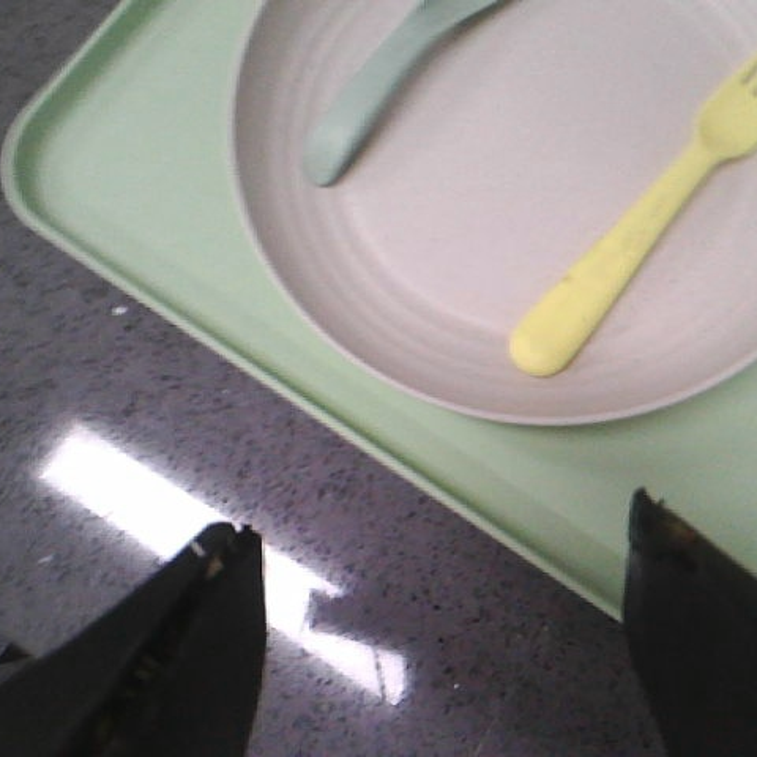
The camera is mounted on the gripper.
Sweeping your eyes across the image from left to right, which do you reach first, the yellow fork near (x=650, y=221) or the pale blue-green spoon near (x=374, y=87)?
The pale blue-green spoon
Would choosing the pale blue-green spoon near (x=374, y=87) be an error if the request was for whichever of the pale blue-green spoon near (x=374, y=87) and the yellow fork near (x=650, y=221) is further left in the image?
No
